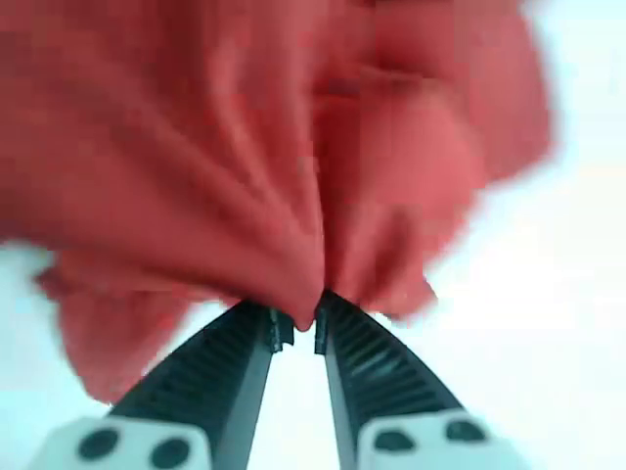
[request] Distance between the surface at (x=406, y=370) and the surface at (x=324, y=117) please
Give it in cm.
[reply] The Euclidean distance from the surface at (x=406, y=370) to the surface at (x=324, y=117) measures 9.1 cm.
[request] Distance between the surface at (x=23, y=372) and the surface at (x=568, y=174) please
Give it in cm.
[reply] The Euclidean distance from the surface at (x=23, y=372) to the surface at (x=568, y=174) measures 23.2 cm.
[request] Distance between the surface at (x=389, y=415) and the surface at (x=479, y=208) please
Give it in cm.
[reply] The Euclidean distance from the surface at (x=389, y=415) to the surface at (x=479, y=208) measures 11.4 cm.
[request] So how far away from us is the surface at (x=479, y=208) in this picture in cm?
[reply] Along the camera's viewing axis, the surface at (x=479, y=208) is 17.5 cm out.
